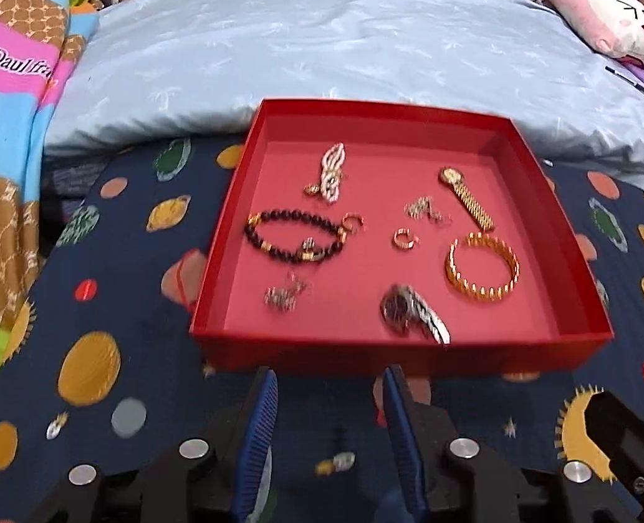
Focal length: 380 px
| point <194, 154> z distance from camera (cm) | 36.0 |
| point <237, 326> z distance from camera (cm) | 23.7 |
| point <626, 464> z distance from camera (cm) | 7.0 |
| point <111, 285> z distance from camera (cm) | 25.9 |
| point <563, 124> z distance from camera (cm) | 36.8 |
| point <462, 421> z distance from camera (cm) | 19.8 |
